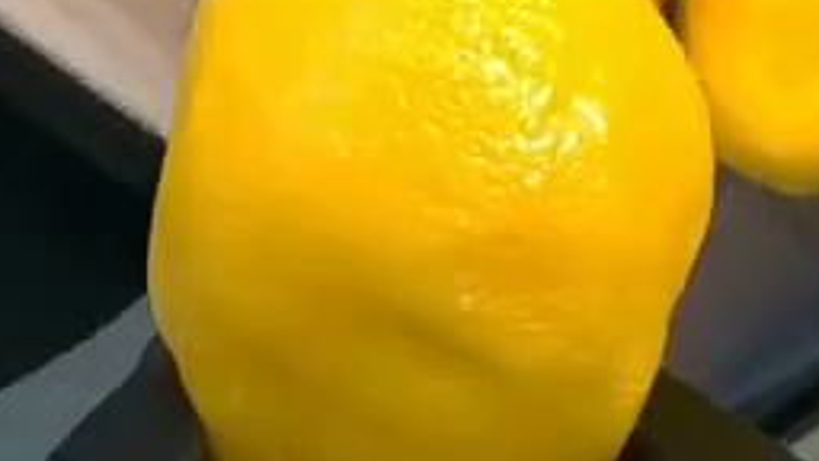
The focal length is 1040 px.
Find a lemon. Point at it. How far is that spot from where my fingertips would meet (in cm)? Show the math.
Where the fingertips would meet: at (419, 372), depth ≈ 10.9 cm
Lemon: at (433, 212), depth ≈ 7.3 cm
Ahead = object depth − fingertip depth = 7.3 − 10.9 = -3.6 cm
Right of the fingertips ≈ -0.2 cm
Down from the fingertips ≈ -1.7 cm
Straight-line distance = √(ahead² + right² + down²) = √((-3.6)² + (-0.2)² + (-1.7)²) = 4.0 cm
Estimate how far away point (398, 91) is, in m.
0.07
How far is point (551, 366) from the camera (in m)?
0.08
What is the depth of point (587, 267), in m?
0.07
